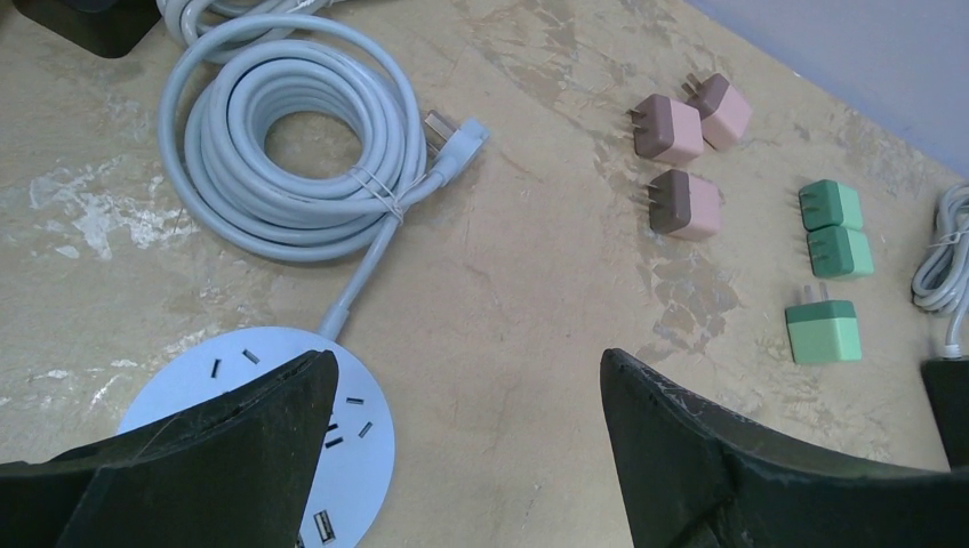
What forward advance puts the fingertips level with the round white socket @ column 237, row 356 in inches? 1.3 inches.
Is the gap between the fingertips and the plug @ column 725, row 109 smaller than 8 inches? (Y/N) N.
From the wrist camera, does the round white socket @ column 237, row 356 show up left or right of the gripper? Left.
